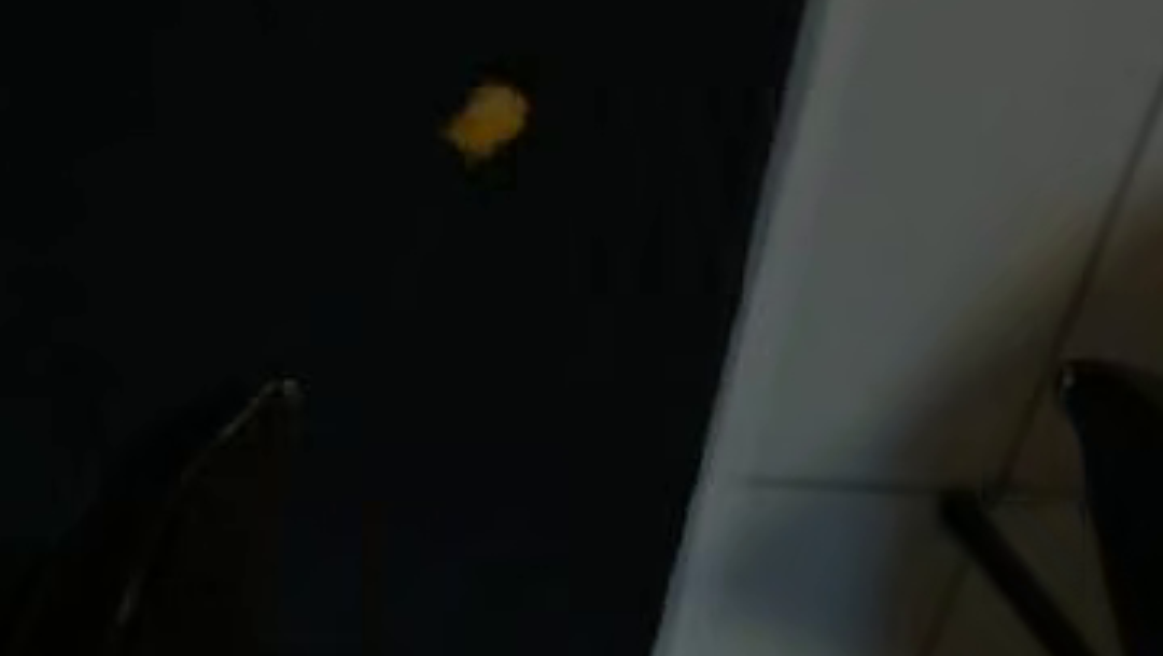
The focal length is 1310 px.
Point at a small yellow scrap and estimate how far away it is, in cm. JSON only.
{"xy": [492, 114], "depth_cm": 58.3}
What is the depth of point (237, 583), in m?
0.093
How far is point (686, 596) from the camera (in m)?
0.785
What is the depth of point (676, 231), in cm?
63.5
